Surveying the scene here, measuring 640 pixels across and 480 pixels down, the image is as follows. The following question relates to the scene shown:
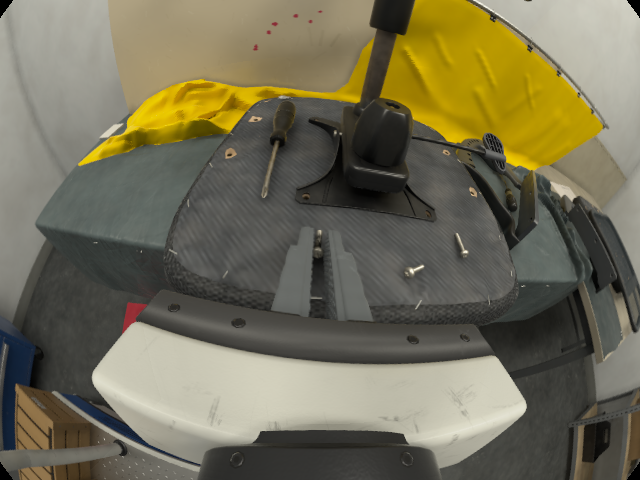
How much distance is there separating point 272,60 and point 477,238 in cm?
56.2

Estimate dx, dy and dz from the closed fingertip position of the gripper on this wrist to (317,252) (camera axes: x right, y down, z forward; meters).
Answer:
(-0.001, 0.010, -0.005)

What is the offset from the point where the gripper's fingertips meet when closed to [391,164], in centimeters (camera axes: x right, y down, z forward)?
(7.7, -8.2, 2.5)

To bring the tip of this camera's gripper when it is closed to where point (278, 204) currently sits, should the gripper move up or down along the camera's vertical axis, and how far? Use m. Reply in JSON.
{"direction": "up", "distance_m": 0.040}

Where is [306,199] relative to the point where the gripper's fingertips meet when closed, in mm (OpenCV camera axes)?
(-15, -48, 58)

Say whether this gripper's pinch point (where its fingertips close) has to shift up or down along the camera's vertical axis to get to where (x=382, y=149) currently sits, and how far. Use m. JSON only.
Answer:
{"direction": "up", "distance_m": 0.093}

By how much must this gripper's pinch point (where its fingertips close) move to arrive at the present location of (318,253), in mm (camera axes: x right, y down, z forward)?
(0, 11, -5)

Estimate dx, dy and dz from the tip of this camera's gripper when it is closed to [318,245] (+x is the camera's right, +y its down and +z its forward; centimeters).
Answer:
(0.0, 0.4, 0.2)

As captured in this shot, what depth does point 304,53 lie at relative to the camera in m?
0.43

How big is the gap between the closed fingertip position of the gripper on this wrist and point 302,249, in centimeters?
5.5

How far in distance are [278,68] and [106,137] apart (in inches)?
19.53

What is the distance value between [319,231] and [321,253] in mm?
27

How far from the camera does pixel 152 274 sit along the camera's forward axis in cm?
33.4

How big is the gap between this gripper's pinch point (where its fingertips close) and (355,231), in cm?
5.1

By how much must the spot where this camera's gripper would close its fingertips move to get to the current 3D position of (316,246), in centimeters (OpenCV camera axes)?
(-0.2, 0.5, 0.1)

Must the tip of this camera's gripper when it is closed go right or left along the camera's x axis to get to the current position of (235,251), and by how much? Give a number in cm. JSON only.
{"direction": "left", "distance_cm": 7.8}

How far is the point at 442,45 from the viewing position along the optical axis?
14.60 inches

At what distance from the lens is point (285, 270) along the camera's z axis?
126 mm

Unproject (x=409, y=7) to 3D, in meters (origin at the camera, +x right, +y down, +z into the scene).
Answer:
(0.107, -0.279, 0.167)

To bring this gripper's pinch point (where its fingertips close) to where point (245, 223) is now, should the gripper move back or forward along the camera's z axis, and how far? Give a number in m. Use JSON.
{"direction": "forward", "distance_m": 0.022}
